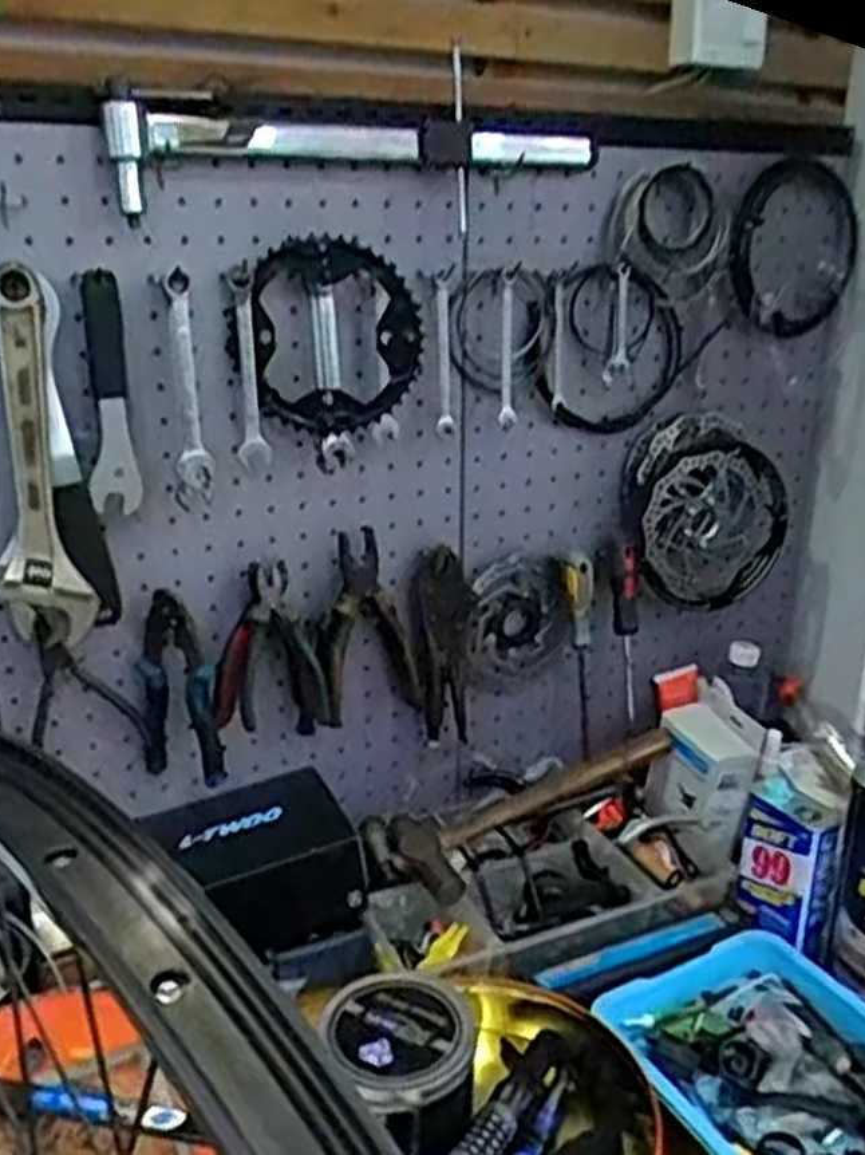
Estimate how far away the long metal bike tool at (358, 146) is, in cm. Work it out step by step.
Opposite edges: (108, 158), (595, 158)
Physical span across the view: about 39.9 cm
Span in the image = 595 - 108 = 487 px
Focal length: about 1050 px
Distance = focal length * physical span / span in the image = 1050 * 39.9 / 487 = 86.0 cm
